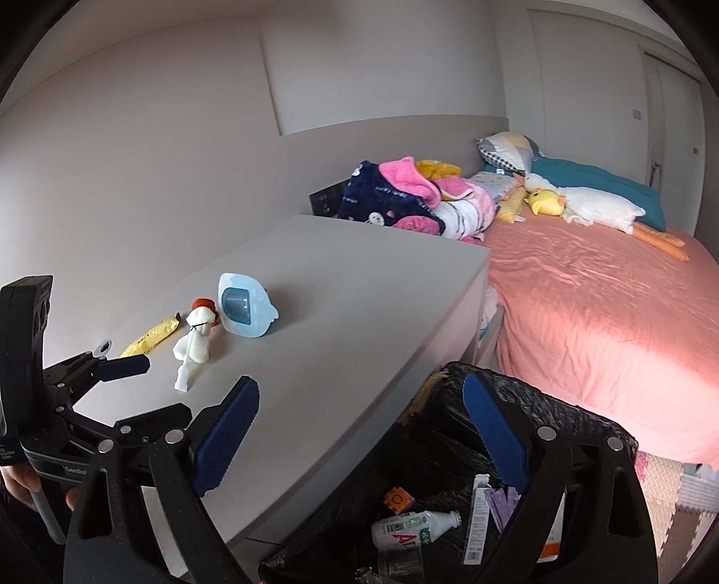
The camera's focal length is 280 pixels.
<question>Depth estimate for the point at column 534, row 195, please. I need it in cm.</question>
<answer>The depth is 115.0 centimetres.</answer>
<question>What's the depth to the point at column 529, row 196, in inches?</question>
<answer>49.9 inches, roughly.</answer>
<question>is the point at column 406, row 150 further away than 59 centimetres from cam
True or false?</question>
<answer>True</answer>
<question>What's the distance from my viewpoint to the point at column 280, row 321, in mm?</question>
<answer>Looks like 343 millimetres.</answer>
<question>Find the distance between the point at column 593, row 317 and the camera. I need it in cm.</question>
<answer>Close to 58.9 centimetres.</answer>
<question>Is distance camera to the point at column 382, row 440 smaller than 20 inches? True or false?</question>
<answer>True</answer>
